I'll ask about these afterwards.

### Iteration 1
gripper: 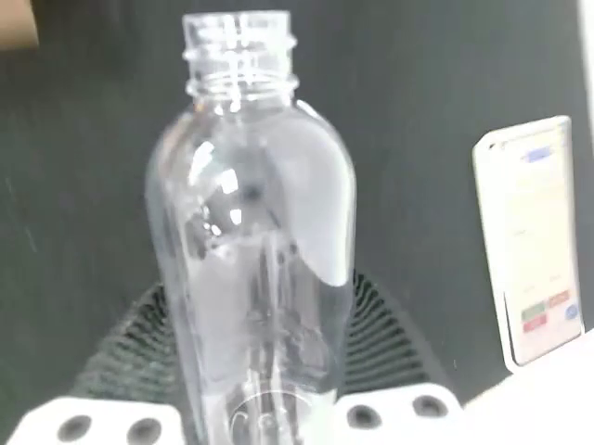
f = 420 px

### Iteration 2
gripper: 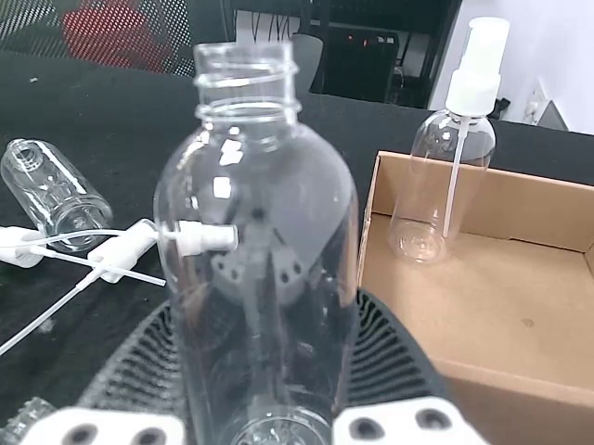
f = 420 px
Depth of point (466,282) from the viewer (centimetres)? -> 28.8
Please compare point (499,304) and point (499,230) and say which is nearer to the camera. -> point (499,304)
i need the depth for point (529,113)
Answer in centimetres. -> 115.2
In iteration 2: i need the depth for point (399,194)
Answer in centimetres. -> 30.5
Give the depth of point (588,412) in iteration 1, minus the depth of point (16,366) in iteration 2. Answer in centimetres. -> 9.9
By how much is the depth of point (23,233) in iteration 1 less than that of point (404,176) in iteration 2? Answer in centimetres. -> 12.8
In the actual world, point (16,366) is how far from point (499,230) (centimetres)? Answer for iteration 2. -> 32.4
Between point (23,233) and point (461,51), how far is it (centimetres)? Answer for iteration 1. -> 26.9
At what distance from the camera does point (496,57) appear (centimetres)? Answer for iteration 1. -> 28.2
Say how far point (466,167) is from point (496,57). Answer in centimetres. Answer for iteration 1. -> 7.8
